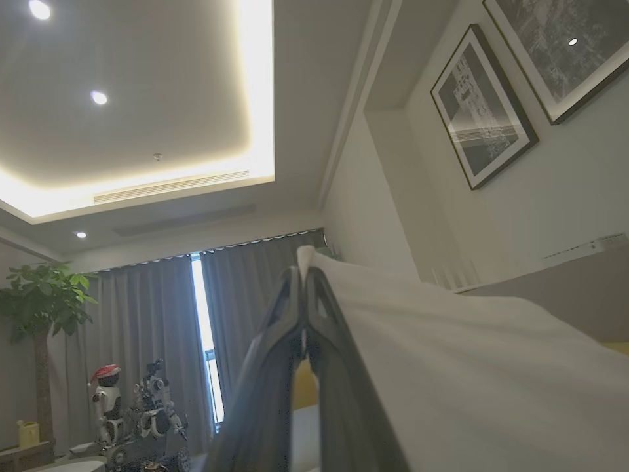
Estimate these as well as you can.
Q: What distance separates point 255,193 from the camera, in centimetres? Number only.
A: 329.7
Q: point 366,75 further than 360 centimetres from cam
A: no
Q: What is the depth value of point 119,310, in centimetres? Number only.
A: 337.8
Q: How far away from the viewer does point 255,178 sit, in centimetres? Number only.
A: 297.7
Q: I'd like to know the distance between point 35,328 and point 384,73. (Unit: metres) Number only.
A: 3.332
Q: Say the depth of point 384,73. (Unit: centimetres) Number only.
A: 184.8
